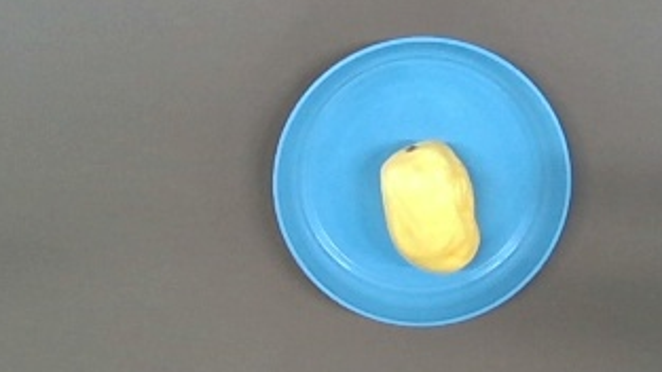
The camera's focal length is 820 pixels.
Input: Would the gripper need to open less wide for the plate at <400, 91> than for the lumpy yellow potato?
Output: No
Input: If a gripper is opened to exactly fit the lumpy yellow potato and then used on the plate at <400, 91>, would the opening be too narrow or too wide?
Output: Too narrow
